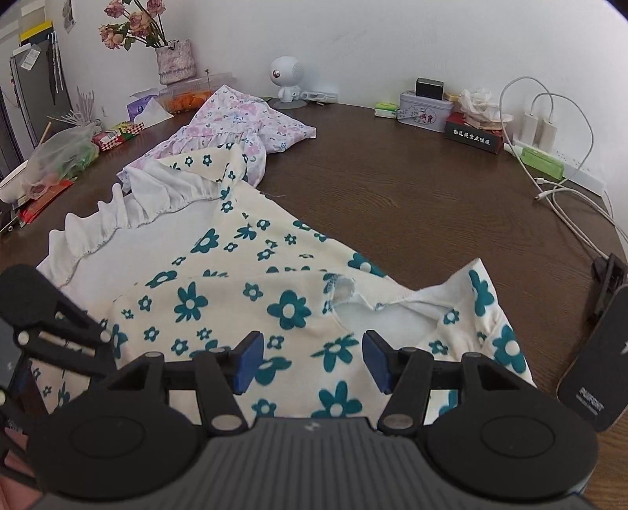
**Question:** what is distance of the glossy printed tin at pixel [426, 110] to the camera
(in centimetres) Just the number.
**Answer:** 47.6

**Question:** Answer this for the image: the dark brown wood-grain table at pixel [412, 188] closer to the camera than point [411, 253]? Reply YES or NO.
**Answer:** NO

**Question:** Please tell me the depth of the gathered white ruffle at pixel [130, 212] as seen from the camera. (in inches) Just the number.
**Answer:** 12.6

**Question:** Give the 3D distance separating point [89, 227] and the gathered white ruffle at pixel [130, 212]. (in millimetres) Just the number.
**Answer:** 66

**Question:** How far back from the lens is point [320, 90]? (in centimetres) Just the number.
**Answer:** 64.5

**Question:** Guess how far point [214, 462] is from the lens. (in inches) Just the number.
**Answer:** 1.6

